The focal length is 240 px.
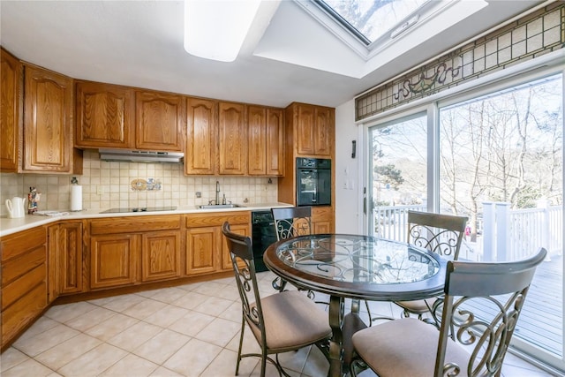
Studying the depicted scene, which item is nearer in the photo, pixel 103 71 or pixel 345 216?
pixel 103 71

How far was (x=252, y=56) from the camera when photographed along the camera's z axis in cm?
209

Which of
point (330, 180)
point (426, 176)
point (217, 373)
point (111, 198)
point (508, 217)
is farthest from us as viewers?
point (330, 180)

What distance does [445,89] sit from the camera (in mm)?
2035

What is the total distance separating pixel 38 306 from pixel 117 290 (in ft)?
2.05

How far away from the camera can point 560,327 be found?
1.66 meters

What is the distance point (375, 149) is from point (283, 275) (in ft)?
7.76

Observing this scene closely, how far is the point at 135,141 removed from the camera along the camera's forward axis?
110 inches

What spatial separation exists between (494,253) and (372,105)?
1922 millimetres

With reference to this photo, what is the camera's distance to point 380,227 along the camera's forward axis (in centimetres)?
298

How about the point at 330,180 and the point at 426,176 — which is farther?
the point at 330,180

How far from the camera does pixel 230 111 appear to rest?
3291mm

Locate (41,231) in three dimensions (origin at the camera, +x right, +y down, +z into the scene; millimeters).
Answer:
(-2103, 378, 2059)

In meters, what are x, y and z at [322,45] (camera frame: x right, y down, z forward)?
(0.40, -1.43, 2.35)

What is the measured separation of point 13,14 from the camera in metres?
1.60

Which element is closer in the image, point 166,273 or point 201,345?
point 201,345

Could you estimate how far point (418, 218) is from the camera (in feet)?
6.22

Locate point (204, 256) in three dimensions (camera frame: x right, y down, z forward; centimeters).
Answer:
(-95, 83, 287)

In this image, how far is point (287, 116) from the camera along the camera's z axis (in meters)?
3.55

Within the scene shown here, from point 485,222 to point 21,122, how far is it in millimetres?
4237

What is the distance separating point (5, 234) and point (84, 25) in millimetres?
1596

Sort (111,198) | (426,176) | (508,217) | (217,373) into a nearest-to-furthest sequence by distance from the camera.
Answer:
(217,373) < (508,217) < (426,176) < (111,198)

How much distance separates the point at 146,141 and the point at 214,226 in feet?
4.31
